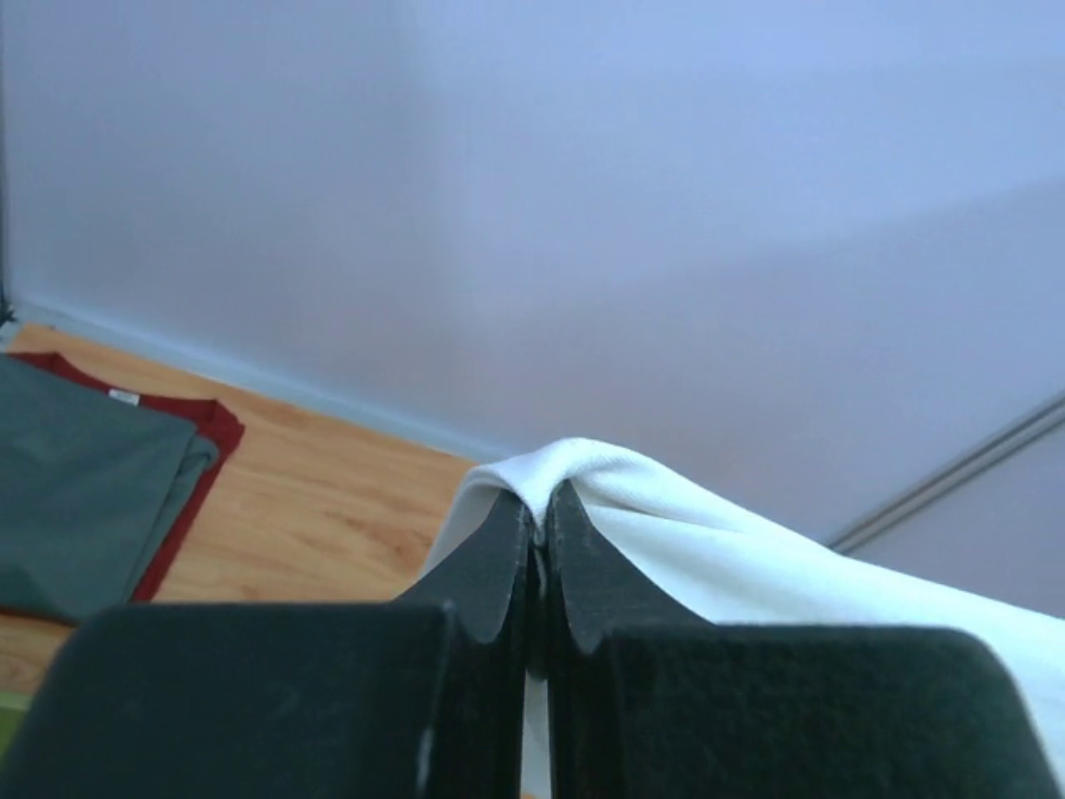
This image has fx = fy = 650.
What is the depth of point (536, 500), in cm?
12.6
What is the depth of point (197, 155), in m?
0.571
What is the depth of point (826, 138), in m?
0.582
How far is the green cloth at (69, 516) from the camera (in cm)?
54.0
